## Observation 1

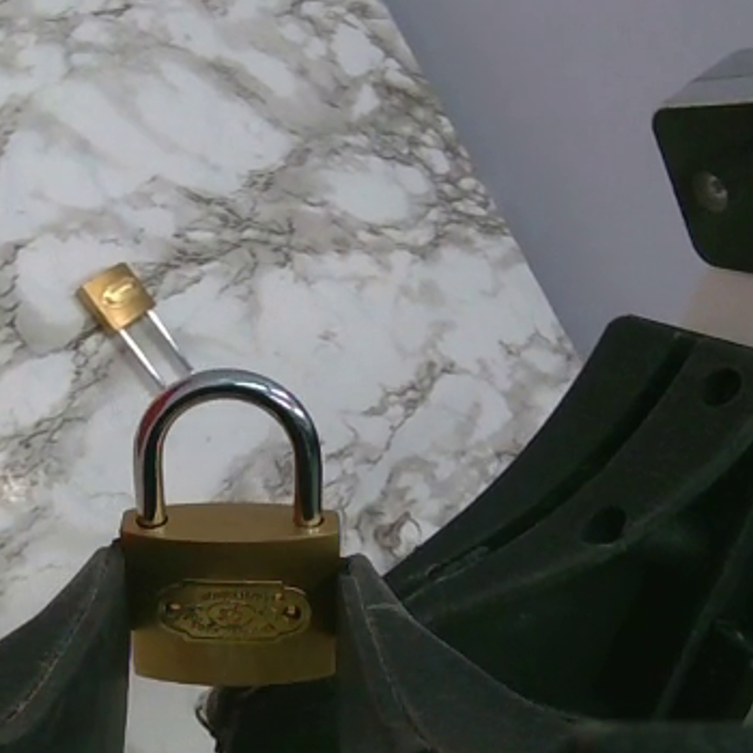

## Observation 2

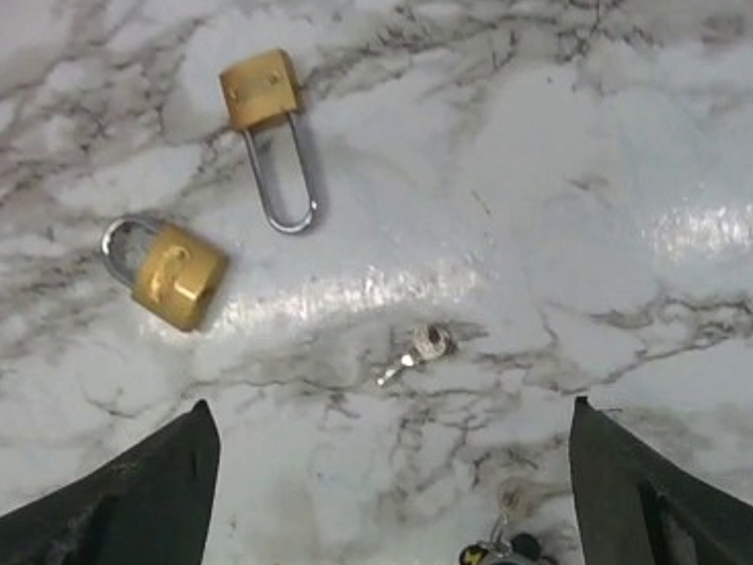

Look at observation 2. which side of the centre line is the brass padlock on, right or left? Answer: left
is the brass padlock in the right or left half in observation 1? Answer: left
